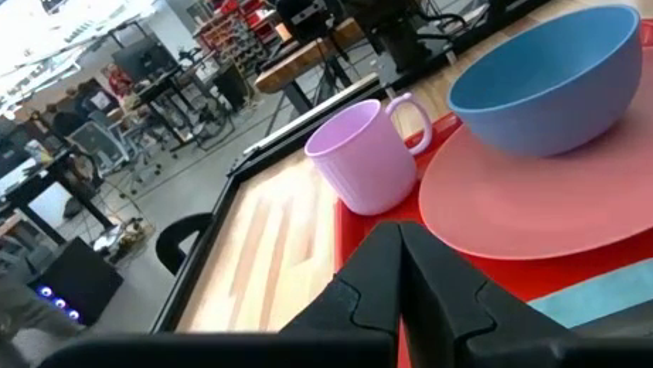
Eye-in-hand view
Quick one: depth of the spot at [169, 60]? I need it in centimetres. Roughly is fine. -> 522 cm
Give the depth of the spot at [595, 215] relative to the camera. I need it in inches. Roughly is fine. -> 11 in
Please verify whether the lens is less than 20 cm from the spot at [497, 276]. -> No
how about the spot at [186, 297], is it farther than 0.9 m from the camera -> No
